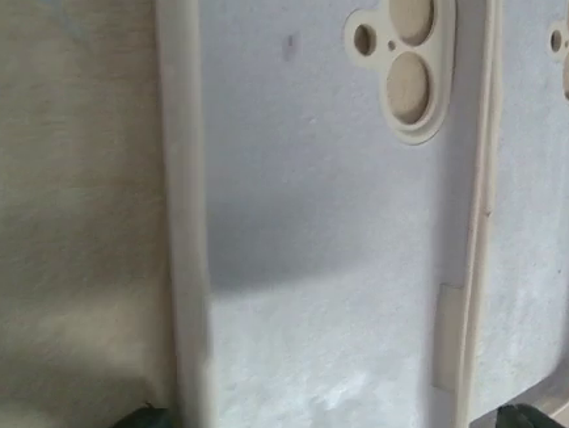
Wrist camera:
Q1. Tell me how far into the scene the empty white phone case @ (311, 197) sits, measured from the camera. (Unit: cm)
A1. 11.1 centimetres.

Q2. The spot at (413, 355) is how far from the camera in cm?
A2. 13.9 centimetres.

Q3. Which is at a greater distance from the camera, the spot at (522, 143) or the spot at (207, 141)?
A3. The spot at (522, 143).

